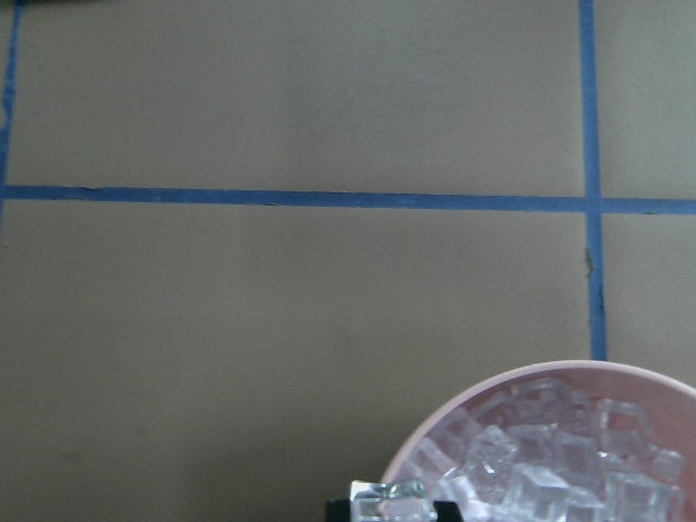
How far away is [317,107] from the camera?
13.67 inches

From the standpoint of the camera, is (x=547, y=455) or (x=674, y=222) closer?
(x=547, y=455)

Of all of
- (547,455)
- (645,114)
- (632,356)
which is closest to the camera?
(547,455)

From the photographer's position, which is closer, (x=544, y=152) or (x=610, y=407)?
(x=610, y=407)

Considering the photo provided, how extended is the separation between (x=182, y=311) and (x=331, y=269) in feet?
0.336

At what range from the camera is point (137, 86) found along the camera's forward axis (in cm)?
35.4

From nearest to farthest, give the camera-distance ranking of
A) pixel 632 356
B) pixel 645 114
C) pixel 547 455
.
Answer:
1. pixel 547 455
2. pixel 632 356
3. pixel 645 114

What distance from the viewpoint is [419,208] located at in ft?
1.100

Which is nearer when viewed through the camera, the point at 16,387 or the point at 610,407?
the point at 610,407

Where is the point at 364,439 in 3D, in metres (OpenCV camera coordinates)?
(0.010, 0.114, 0.317)

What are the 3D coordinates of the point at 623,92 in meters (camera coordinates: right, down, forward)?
(0.186, -0.113, 0.340)

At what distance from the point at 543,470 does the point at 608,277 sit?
136 millimetres

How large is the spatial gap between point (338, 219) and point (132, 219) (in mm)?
141

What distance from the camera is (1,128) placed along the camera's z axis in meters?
0.354

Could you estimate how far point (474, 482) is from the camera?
254 millimetres

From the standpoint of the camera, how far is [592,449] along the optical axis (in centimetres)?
26.2

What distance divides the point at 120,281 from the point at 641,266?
0.342 meters

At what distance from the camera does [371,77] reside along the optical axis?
0.348 meters

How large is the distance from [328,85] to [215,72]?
3.17 inches

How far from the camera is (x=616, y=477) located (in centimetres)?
24.8

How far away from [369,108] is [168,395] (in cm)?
23.3

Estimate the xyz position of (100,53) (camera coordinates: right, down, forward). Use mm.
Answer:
(-178, -147, 359)

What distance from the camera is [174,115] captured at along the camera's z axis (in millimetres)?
350
